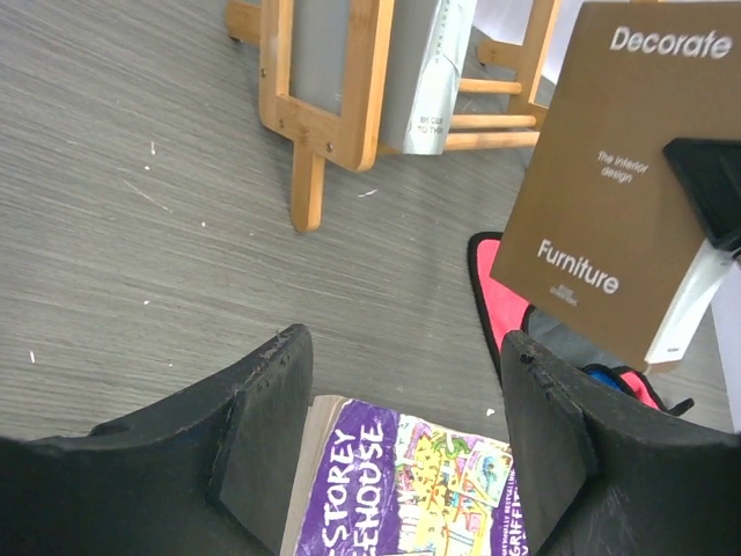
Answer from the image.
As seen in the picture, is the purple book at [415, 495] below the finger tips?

Yes

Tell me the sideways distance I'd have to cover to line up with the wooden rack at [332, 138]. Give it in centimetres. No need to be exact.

Left by 5 centimetres

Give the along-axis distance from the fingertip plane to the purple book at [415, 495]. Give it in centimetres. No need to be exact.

Approx. 2 centimetres

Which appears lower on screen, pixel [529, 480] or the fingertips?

Pixel [529, 480]

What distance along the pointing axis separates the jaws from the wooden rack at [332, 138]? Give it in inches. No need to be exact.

Approx. 9 inches

